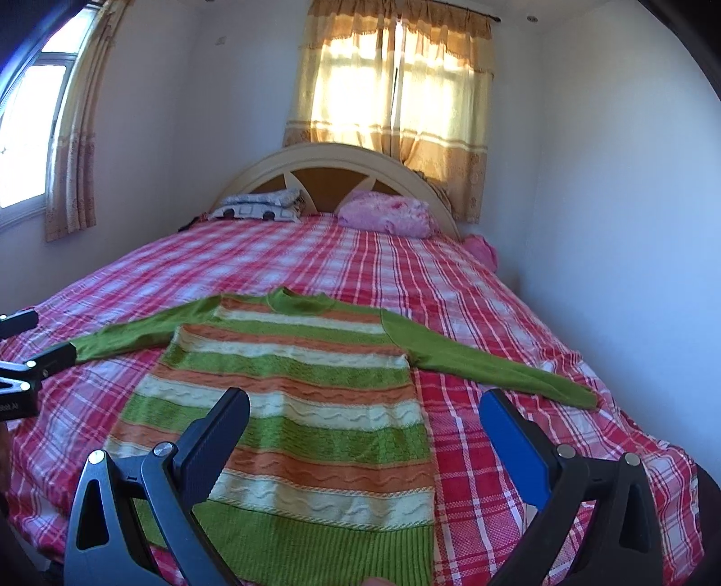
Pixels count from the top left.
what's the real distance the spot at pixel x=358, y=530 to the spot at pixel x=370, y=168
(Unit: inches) 76.3 in
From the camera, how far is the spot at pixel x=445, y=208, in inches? 71.5 in
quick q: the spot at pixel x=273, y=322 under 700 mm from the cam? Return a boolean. true
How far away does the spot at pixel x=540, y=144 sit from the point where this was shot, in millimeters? 1588 mm
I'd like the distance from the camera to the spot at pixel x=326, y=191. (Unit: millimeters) 1820 mm
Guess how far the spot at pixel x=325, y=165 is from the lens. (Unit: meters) 1.736 m
